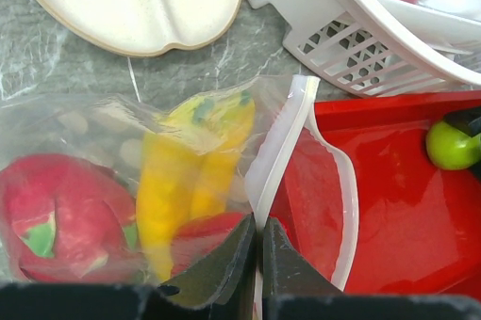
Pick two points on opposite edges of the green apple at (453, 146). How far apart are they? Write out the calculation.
Actual size: about 6.0 cm
Endpoints: (446, 170), (459, 131)
Size in the image = sqrt((459 - 446)^2 + (170 - 131)^2) = 41 px
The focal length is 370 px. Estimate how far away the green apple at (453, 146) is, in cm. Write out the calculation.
Depth = focal length * actual size / size in the image = 370 * 6.0 / 41 = 54.1 cm
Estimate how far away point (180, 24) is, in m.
0.373
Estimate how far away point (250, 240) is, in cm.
11.9
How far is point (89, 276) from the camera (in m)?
0.250
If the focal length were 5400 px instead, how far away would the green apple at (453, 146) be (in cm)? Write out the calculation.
Depth = focal length * actual size / size in the image = 5400 * 6.0 / 41 = 790.2 cm
